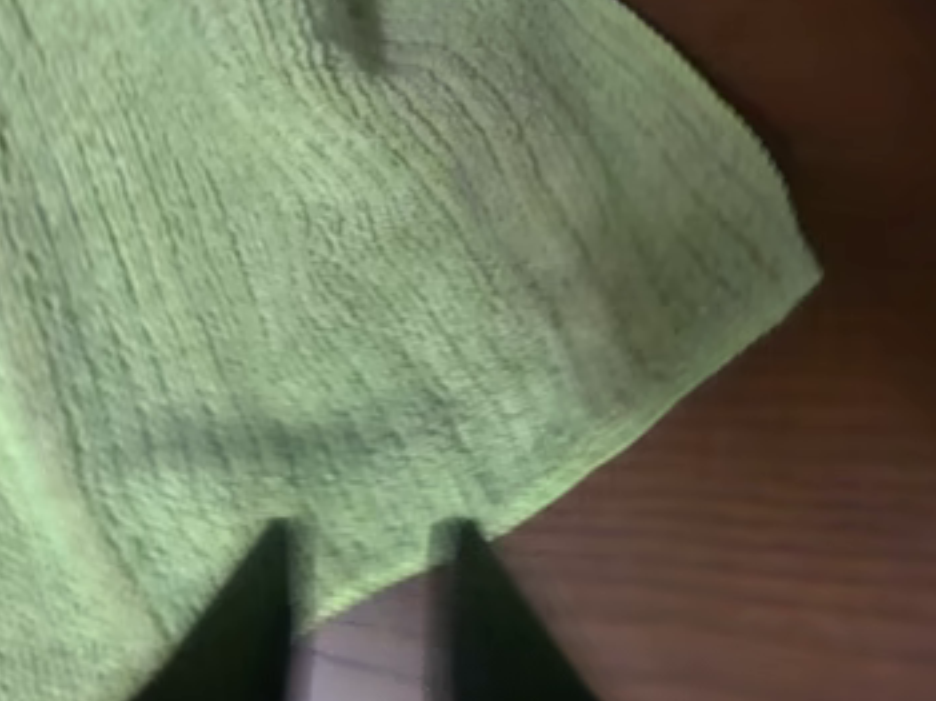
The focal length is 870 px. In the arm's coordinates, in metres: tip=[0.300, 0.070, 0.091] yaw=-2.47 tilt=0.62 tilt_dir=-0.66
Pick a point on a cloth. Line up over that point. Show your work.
Cloth: at (201, 211)
Going straight down, the gripper lands at: (440, 508)
Error right in the picture ~ -0.058 m
Error up in the picture ~ 0.067 m
Picture right, in the arm's axes = (cos(yaw), sin(yaw)) = (cos(-2.47), sin(-2.47)) = (-0.783, -0.622)
Picture up, in the arm's axes = (-sin(yaw), cos(yaw)) = (0.622, -0.783)
Move = error right * picture right + error up * picture up = -0.058 * (-0.783, -0.622) + 0.067 * (0.622, -0.783) = (0.087, -0.016) m
Goal = tip + move = (0.300, 0.070) + (0.087, -0.016) = (0.387, 0.054) m
Distance to move = sqrt(0.087**2 + (-0.016)**2) = 0.088 m
Lined up to begin with (within 0.02 m)? 0.088 >= 0.02, so no
